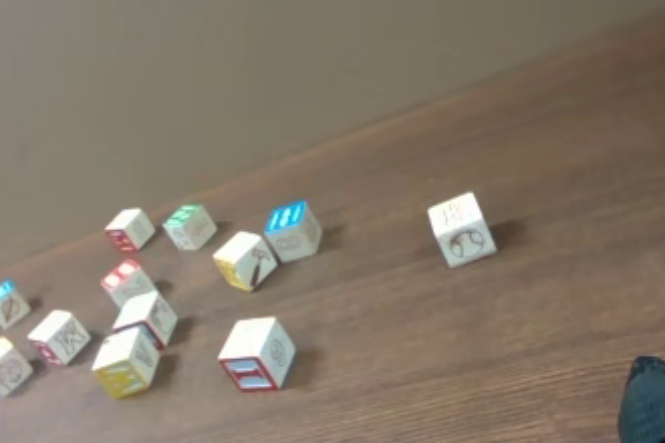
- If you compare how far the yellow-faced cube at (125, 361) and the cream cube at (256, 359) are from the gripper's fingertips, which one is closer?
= cream cube
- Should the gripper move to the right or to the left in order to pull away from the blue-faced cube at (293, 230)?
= right
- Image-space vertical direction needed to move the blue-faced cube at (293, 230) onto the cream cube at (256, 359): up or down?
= down
